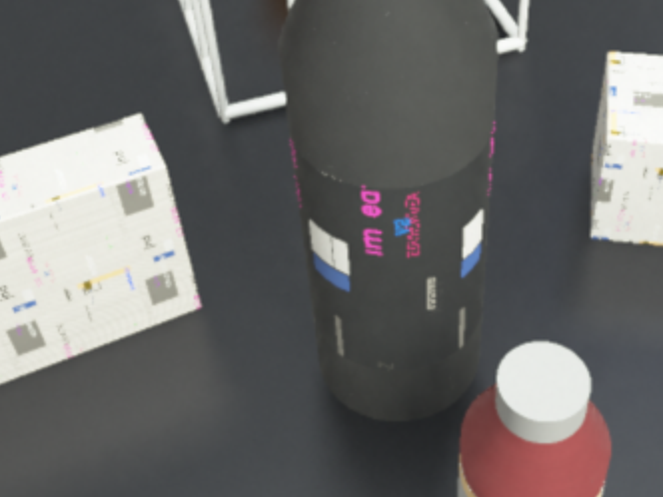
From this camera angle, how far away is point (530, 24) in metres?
0.645

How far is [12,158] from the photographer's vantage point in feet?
1.473

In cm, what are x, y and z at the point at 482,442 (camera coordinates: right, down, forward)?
(5.1, 6.5, 35.1)

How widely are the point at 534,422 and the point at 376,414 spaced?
5.76 inches

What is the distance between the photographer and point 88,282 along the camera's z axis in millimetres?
471

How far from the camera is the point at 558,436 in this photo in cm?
33.1

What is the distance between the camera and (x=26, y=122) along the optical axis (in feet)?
2.011

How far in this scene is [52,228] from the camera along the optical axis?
440 mm

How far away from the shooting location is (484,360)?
0.483 meters

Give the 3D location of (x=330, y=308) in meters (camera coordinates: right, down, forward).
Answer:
(0.000, 0.024, 0.422)

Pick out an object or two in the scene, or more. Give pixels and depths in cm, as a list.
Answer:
- bottle (390, 80): 32.0 cm

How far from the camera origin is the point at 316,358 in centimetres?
49.1
